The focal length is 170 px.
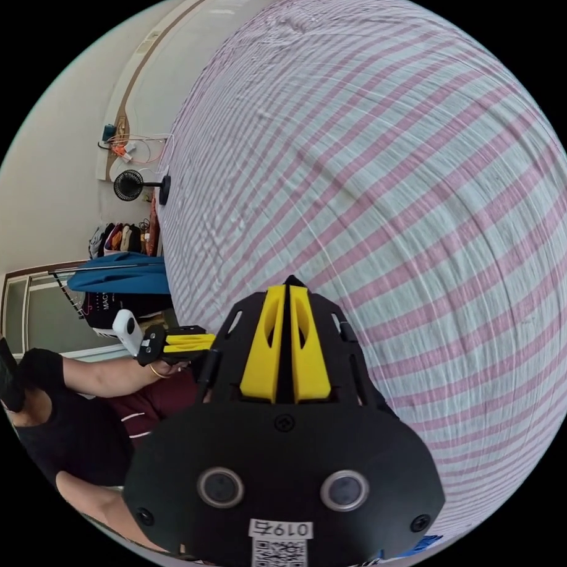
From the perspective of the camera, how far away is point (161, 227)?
39.93 inches

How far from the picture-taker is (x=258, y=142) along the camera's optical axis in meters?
0.280

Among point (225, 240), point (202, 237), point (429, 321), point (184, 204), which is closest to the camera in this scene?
point (429, 321)

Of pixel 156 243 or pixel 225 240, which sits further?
pixel 156 243

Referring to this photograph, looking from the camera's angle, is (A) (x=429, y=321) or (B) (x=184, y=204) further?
(B) (x=184, y=204)

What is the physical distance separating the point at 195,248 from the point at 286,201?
0.413 metres

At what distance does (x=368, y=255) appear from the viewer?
16.8 centimetres

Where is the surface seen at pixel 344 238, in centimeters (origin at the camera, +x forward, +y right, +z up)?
(18.9, 7.0, 5.2)

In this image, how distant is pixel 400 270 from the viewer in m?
0.144

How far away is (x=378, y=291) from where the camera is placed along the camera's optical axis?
160mm

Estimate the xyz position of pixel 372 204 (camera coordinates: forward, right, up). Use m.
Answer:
(0.158, 0.093, 0.084)

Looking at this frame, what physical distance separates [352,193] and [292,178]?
0.108 metres

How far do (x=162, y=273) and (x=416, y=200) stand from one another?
1400 mm

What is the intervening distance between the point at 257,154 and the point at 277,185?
4.09 inches

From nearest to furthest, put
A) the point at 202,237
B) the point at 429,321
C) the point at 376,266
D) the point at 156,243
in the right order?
the point at 429,321 → the point at 376,266 → the point at 202,237 → the point at 156,243

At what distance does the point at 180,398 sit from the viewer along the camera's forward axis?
65.4 centimetres

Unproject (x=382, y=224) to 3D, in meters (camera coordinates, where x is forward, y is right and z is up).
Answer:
(0.153, 0.100, 0.061)

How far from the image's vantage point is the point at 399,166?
0.426ft

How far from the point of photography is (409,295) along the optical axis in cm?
13.8

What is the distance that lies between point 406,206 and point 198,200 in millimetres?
582

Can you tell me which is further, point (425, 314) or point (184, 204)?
point (184, 204)

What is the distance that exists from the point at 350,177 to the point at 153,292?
1257 millimetres

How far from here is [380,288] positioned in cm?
15.9
